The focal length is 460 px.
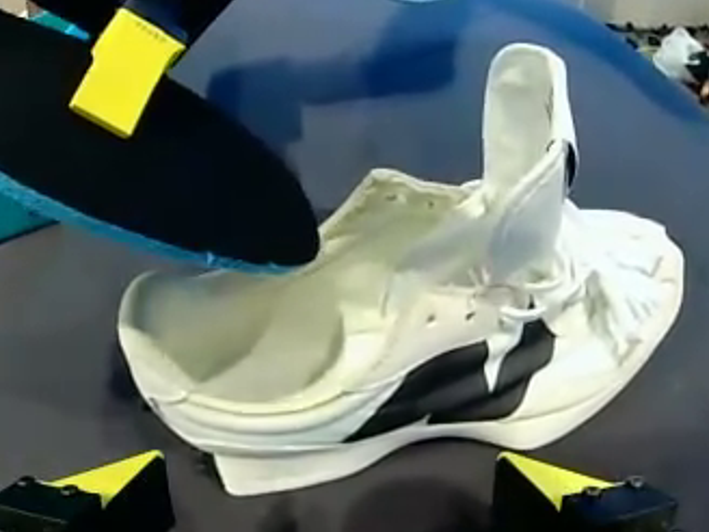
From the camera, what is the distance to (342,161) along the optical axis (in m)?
0.367

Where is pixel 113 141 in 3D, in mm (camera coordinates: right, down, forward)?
(-67, -36, 113)

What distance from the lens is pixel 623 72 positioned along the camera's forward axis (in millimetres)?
425

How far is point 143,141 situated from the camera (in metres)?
0.124

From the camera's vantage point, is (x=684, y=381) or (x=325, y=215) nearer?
(x=684, y=381)

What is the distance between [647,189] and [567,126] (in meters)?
0.273

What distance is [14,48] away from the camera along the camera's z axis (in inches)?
3.75

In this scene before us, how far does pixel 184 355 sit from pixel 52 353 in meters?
0.203

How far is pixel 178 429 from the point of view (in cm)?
17.5

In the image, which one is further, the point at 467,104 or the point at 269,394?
the point at 467,104

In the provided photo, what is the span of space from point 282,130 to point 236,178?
0.898 ft

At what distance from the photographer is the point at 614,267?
18.7 cm

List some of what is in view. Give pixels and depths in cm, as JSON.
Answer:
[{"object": "white shoe", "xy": [405, 338], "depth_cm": 14.8}, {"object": "insole", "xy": [16, 85], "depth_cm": 9.1}]

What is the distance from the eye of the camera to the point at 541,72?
127 millimetres

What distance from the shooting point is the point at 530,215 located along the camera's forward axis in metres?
0.120

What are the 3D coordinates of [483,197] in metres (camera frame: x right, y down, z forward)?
(0.053, -0.028, 0.182)

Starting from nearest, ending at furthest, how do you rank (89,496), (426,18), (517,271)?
(89,496) < (517,271) < (426,18)

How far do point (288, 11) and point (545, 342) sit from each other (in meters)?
0.627
